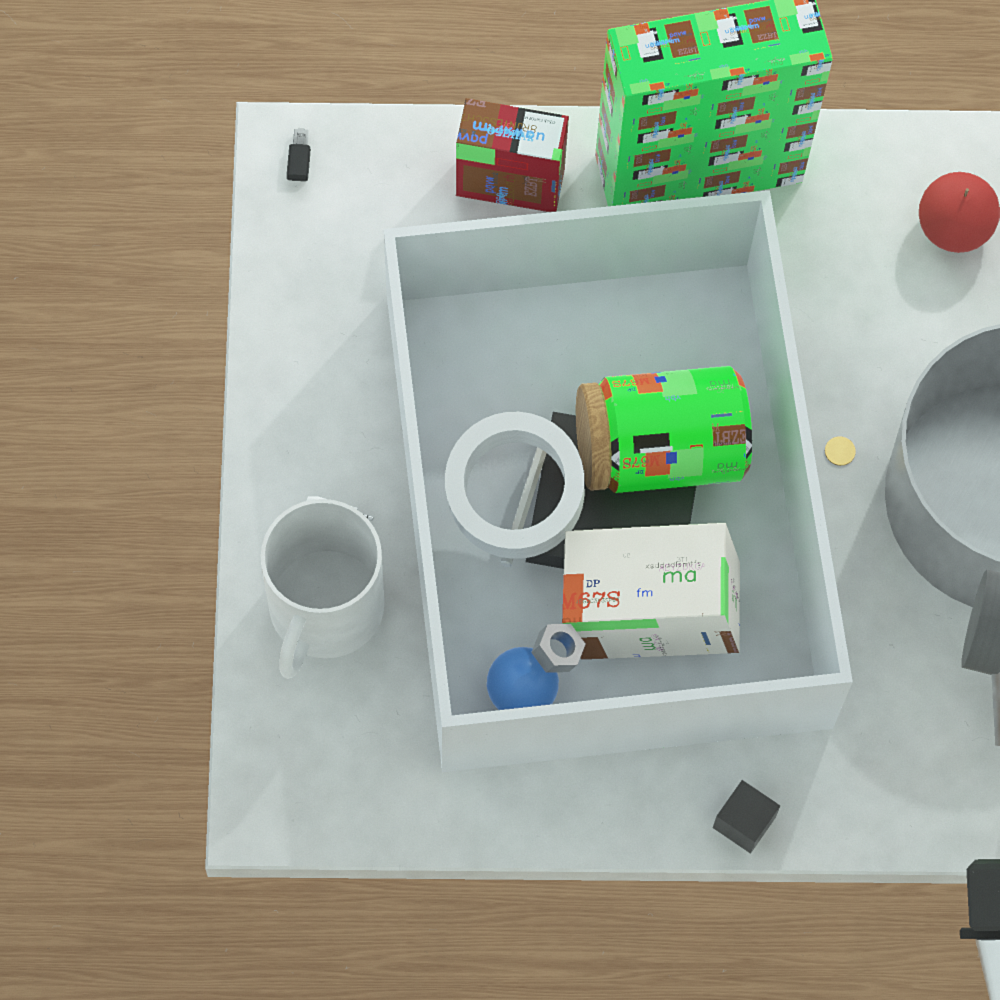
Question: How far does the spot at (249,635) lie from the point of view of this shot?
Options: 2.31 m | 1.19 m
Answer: 2.31 m

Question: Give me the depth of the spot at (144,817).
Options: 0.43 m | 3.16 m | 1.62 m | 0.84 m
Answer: 3.16 m

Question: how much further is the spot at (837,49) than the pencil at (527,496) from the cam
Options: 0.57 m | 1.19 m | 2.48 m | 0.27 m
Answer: 1.19 m

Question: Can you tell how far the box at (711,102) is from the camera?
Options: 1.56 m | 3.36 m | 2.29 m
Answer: 2.29 m

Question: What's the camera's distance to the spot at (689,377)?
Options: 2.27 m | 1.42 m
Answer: 2.27 m

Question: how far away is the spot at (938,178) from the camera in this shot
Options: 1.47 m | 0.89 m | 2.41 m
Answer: 2.41 m

